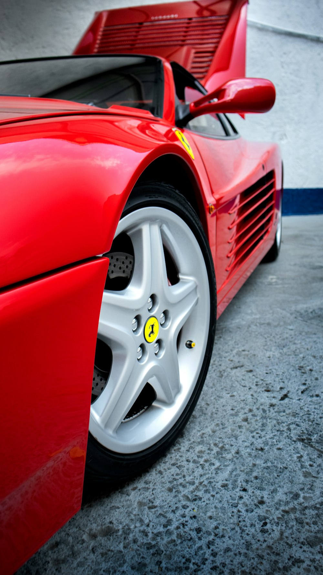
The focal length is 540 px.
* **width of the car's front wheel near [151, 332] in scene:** 0.24 m.
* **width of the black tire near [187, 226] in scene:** 0.25 m.
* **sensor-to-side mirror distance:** 1.51 m.
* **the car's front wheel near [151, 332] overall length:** 0.62 m.
